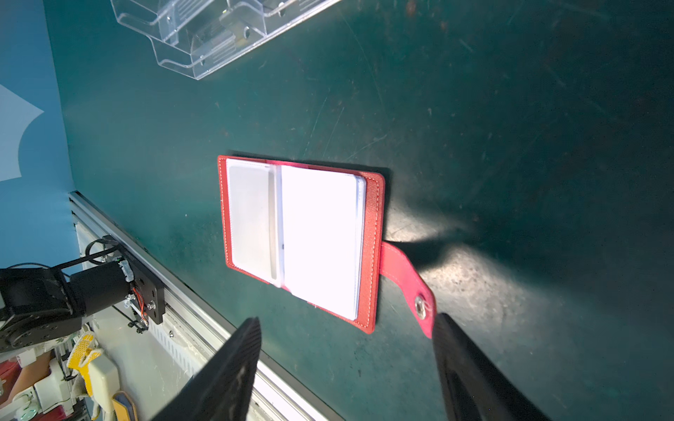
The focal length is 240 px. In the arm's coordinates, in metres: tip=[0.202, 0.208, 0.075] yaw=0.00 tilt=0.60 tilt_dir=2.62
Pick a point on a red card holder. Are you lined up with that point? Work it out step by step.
Red card holder: at (363, 322)
Where the gripper would land if it went straight down: (389, 273)
Offset right in the image ≈ -0.016 m
Offset up in the image ≈ -0.039 m
Image right, in the arm's axes = (cos(yaw), sin(yaw)) = (cos(0.00), sin(0.00)) = (1.000, 0.000)
Image up, in the arm's axes = (-sin(yaw), cos(yaw)) = (0.000, 1.000)
Move = offset right * image right + offset up * image up = -0.016 * (1.000, 0.000) + (-0.039) * (0.000, 1.000) = (-0.016, -0.039) m
Target = tip + move = (0.202, 0.208) + (-0.016, -0.039) = (0.186, 0.169) m
Length of the move = sqrt((-0.016)^2 + (-0.039)^2) = 0.042 m
Lined up (within 0.02 m)? 0.042 >= 0.02, so no
